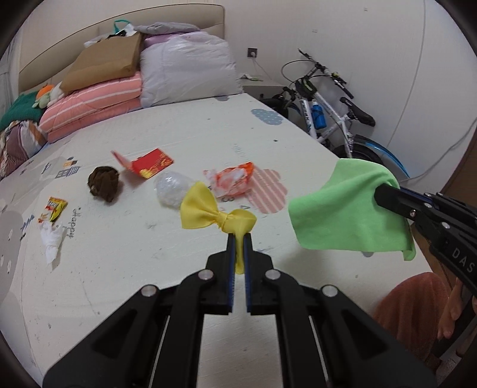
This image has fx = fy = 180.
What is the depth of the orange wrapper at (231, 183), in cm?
34.8
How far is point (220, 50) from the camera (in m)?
0.68
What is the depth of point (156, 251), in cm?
27.5
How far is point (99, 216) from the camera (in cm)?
30.5
